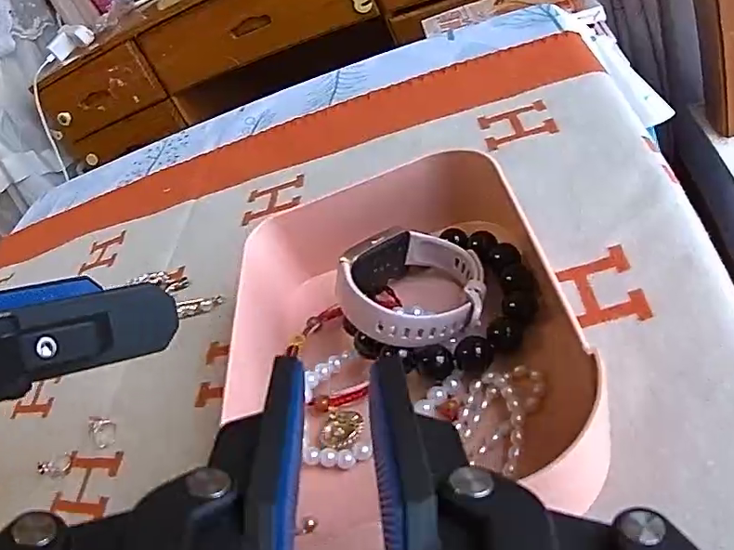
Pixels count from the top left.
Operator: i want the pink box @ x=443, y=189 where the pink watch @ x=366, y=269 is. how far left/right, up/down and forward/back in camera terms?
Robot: 4.1 cm to the left, 3.7 cm down, 3.6 cm back
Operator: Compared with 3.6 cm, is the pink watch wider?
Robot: yes
